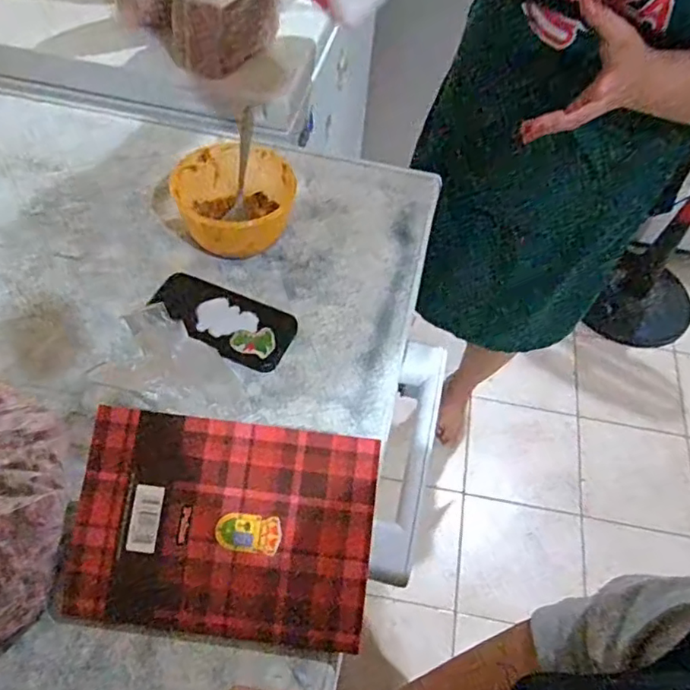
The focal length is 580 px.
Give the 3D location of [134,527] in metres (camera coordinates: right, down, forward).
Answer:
(-0.174, 0.153, 0.458)

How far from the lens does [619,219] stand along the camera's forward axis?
104.5cm

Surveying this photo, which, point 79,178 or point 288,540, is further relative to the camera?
point 79,178

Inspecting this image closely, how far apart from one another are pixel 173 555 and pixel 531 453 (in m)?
1.276

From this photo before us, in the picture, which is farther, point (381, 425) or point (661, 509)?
point (661, 509)

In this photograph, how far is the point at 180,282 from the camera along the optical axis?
0.674 metres

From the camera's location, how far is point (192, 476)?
0.473m

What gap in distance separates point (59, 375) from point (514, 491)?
1.206 metres

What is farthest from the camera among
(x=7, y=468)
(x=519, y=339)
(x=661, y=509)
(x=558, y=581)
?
(x=661, y=509)

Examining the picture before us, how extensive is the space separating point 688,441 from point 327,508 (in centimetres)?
143.8

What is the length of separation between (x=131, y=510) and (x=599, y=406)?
1.492 metres

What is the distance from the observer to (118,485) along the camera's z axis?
1.528 feet

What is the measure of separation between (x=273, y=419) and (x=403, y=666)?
0.859 m

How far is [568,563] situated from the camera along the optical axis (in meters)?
1.322

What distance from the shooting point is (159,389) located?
0.532 m

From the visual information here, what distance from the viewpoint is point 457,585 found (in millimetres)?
1289

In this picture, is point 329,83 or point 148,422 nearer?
point 148,422

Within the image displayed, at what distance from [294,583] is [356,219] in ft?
1.528

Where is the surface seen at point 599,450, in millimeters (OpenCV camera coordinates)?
(691, 297, 1586)

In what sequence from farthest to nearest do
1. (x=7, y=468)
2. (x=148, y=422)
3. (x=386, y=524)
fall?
(x=386, y=524)
(x=148, y=422)
(x=7, y=468)

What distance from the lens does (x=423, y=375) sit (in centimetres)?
65.8

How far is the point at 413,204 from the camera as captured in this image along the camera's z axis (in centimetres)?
78.4

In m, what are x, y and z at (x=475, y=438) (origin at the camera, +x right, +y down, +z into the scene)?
(0.343, 0.256, 1.530)
